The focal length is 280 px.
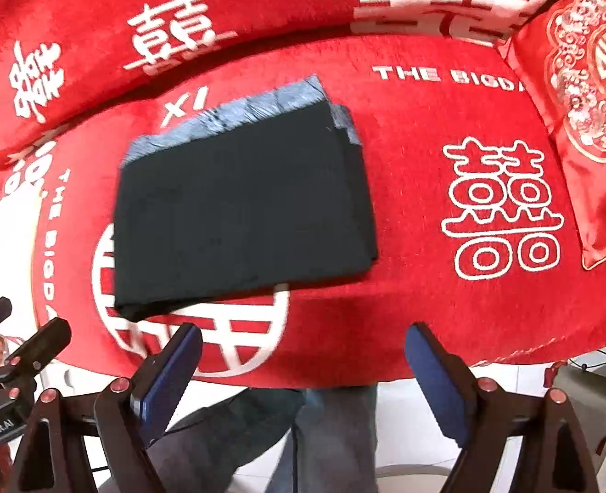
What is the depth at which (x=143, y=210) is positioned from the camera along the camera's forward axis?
0.27 meters

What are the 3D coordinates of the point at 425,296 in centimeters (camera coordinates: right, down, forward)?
(13.1, 5.3, 28.0)

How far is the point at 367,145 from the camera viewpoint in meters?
0.32

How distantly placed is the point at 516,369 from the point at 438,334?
2.391 feet

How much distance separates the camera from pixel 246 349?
0.31 meters

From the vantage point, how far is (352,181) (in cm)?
23.8

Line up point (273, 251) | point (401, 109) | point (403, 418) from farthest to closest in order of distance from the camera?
point (403, 418)
point (401, 109)
point (273, 251)

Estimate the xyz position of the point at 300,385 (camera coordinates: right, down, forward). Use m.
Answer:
(-0.003, 0.171, 0.320)

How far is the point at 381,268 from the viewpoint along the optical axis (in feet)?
0.95

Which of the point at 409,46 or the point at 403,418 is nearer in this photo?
the point at 409,46

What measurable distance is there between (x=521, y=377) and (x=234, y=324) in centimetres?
93.2

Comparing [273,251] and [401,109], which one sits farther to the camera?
[401,109]

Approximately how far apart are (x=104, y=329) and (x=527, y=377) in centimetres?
113.5

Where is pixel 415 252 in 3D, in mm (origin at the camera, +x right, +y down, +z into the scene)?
(120, 7, 286)

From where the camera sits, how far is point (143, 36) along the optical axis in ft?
1.00

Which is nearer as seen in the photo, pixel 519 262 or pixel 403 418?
pixel 519 262

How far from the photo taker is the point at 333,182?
0.759ft

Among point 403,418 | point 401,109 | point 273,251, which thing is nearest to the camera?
point 273,251

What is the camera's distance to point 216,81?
38.7cm

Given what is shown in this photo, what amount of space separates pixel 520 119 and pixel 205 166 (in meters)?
0.43

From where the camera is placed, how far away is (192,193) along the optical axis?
260mm

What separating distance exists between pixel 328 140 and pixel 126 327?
1.197 feet

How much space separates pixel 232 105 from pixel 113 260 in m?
0.22
